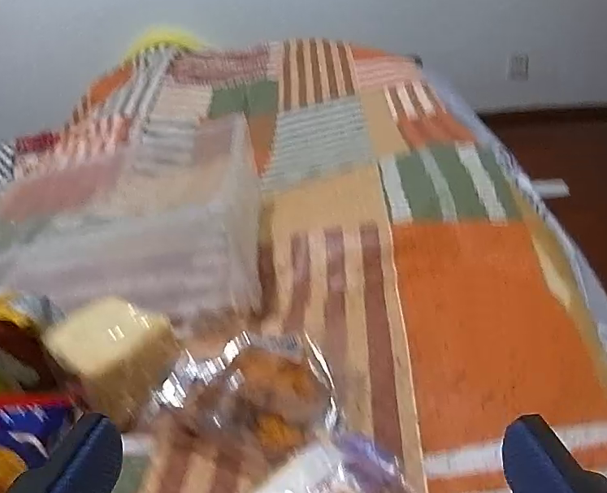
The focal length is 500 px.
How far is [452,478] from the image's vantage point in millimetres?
189

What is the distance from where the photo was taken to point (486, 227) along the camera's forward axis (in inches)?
13.28

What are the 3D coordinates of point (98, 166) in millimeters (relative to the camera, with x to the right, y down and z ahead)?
(-175, -71, 403)

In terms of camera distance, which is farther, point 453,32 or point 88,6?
point 453,32

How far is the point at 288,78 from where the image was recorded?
78.4cm

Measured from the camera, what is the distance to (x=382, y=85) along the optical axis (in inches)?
28.05

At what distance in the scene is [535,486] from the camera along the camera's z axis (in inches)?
3.30

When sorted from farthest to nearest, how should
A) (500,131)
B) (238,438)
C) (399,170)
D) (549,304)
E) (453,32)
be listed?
(500,131) → (453,32) → (399,170) → (549,304) → (238,438)

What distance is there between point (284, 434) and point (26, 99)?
182.3 cm

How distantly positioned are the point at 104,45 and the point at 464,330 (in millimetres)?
1652

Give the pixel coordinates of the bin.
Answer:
(130, 229)

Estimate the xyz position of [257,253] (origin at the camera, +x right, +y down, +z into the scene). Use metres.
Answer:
(-0.033, 0.005, 0.354)

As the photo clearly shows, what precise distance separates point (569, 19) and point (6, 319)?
1983 millimetres

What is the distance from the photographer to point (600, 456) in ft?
0.602

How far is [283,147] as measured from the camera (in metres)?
0.633

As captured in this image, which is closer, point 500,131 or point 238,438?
point 238,438

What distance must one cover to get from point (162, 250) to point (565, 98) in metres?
1.965

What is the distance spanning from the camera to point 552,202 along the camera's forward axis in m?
1.362
